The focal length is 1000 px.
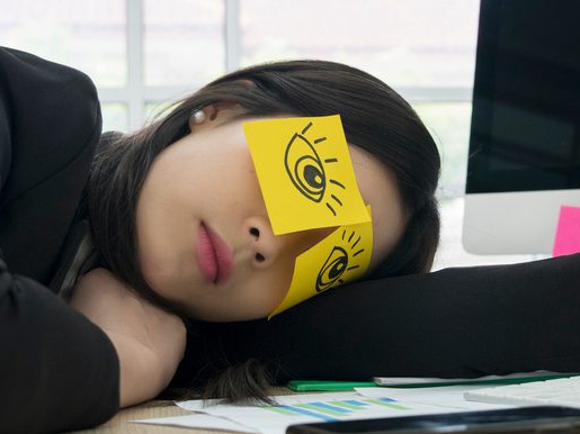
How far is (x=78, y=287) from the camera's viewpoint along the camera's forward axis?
2.97ft

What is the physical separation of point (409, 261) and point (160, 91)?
9.47ft

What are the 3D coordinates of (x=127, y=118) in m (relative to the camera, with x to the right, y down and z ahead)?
(-0.61, -0.37, 3.74)

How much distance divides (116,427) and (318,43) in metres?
3.53

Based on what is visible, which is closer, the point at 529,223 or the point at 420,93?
the point at 529,223

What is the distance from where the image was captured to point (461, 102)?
13.1 ft

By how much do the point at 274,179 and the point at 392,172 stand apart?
0.16 m

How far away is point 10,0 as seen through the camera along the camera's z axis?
382cm

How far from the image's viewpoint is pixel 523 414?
1.97 ft

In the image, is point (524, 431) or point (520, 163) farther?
point (520, 163)

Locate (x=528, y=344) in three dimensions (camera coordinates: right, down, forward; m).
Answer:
(0.21, 0.11, 0.86)

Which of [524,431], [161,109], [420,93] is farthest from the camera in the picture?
[420,93]

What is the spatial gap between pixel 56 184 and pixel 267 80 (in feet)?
0.82

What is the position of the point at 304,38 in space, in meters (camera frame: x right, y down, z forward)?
(0.06, -0.72, 4.05)

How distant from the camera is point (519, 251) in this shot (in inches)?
49.7

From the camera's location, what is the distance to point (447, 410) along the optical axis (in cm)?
70

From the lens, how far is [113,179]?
3.14 ft

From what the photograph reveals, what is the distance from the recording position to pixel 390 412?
0.69 meters

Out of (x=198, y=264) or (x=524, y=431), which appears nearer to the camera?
(x=524, y=431)

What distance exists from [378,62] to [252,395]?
3454 millimetres

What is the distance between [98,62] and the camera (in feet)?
12.5

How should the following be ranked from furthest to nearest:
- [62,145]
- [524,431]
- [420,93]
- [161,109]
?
[420,93] > [161,109] > [62,145] > [524,431]

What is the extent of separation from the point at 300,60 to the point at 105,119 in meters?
2.80
